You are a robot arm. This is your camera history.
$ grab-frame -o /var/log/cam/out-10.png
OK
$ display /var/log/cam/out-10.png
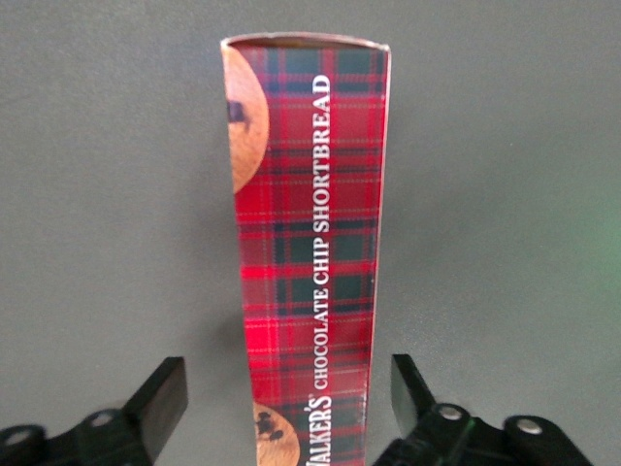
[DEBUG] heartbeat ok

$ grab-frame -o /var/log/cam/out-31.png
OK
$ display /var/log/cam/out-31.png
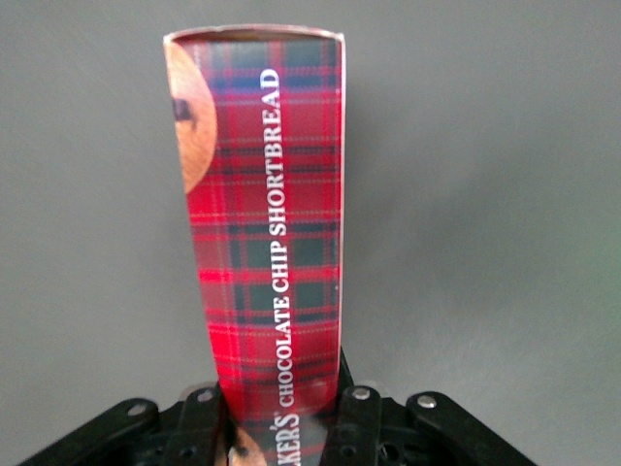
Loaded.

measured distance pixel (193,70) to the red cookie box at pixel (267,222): 0.04 metres.
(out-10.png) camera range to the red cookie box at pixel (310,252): 0.11 metres.
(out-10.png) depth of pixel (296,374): 0.12 metres.
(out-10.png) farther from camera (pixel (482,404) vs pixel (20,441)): Pixel (482,404).
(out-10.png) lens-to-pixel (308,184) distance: 0.10 metres.
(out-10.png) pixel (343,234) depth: 0.11 metres.
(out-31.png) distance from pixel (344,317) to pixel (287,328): 0.13 metres.
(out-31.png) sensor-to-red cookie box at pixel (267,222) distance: 0.10 metres.
